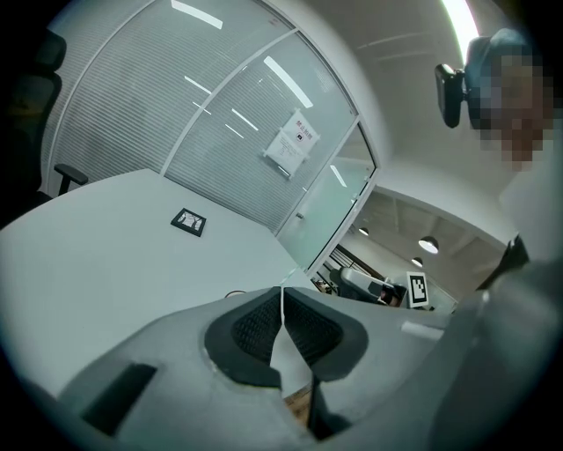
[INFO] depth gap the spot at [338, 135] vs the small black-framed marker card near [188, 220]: 28.0 inches
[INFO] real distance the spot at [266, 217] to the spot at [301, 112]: 37.5 inches
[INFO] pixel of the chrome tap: not in the image
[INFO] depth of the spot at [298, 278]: 23.7 inches
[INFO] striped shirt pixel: not in this picture
